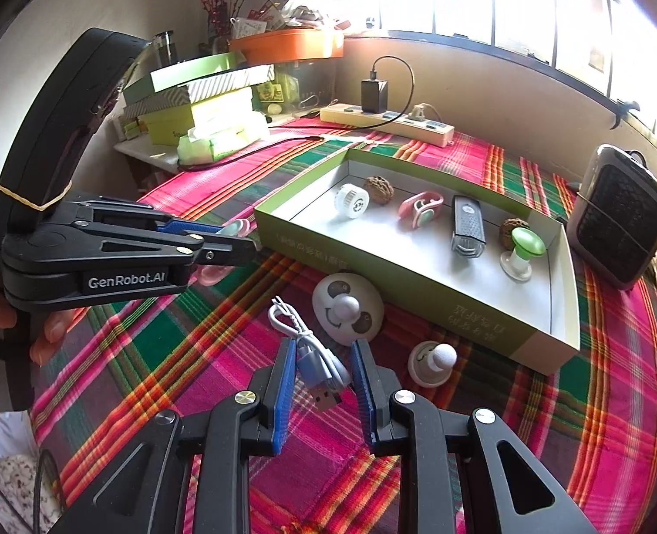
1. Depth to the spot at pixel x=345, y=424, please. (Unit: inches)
5 inches
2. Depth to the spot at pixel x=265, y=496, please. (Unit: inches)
4 inches
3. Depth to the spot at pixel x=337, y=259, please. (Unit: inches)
7 inches
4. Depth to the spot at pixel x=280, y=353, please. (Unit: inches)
4 inches
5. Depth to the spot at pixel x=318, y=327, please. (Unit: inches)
6 inches
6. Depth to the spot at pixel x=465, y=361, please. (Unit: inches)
5 inches
